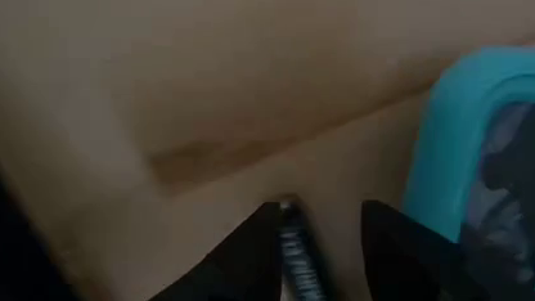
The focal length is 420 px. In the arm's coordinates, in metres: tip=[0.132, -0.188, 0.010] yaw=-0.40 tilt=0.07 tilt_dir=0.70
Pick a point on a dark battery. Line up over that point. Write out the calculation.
Dark battery: pixel (301, 274)
Going straight down, the gripper lands at: (308, 191)
Error right in the image ≈ -0.002 m
Error up in the image ≈ -0.026 m
Image right, in the arm's axes = (cos(yaw), sin(yaw)) = (cos(-0.40), sin(-0.40)) = (0.921, -0.389)
Image up, in the arm's axes = (-sin(yaw), cos(yaw)) = (0.389, 0.921)
Move = error right × image right + error up × image up = -0.002 × (0.921, -0.389) + (-0.026) × (0.389, 0.921) = (-0.012, -0.023) m
New position = tip + move = (0.132, -0.188) + (-0.012, -0.023) = (0.120, -0.211) m
Distance to move = √((-0.012)² + (-0.023)²) = 0.026 m
Lined up to begin with (within 0.02 m)? 0.026 ≥ 0.02, so no
